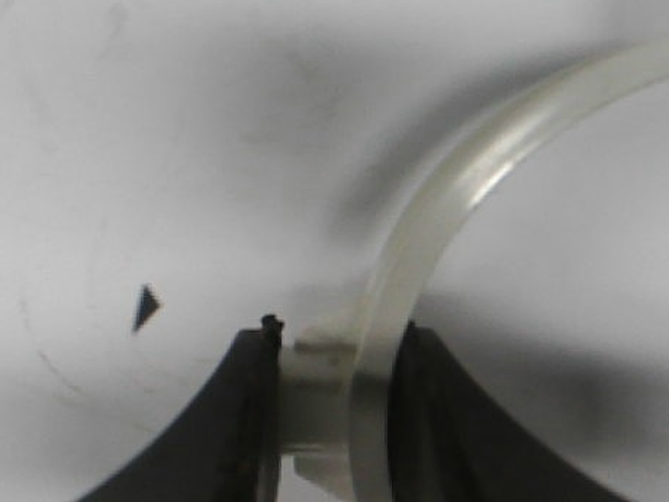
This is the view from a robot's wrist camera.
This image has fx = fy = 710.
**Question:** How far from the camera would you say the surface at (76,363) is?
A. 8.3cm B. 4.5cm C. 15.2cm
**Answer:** C.

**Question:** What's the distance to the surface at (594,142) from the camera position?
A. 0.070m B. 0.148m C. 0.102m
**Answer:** B.

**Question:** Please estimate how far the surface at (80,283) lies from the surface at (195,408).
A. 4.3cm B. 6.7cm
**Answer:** B.

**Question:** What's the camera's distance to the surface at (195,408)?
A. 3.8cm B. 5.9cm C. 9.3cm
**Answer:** C.

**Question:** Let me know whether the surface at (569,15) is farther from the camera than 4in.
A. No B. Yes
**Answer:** B.

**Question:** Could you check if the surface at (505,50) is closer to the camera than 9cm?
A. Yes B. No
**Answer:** B.

